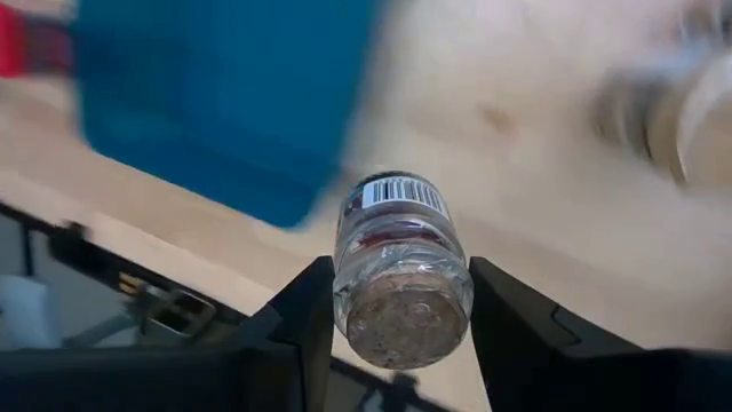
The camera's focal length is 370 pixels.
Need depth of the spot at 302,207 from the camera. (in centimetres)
27.2

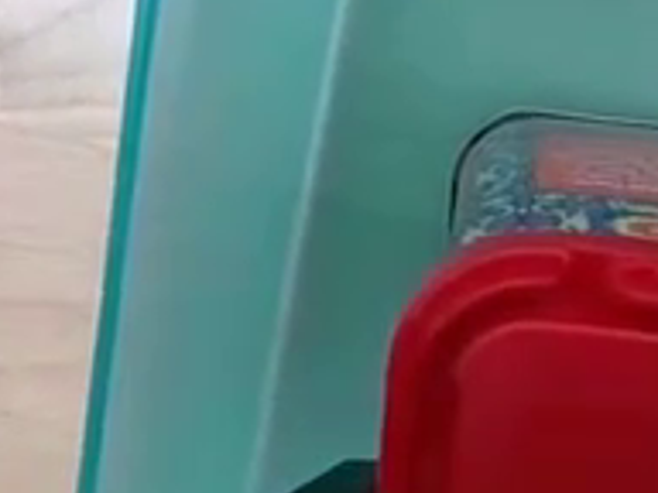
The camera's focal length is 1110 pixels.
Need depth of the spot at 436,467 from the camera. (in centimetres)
8.6

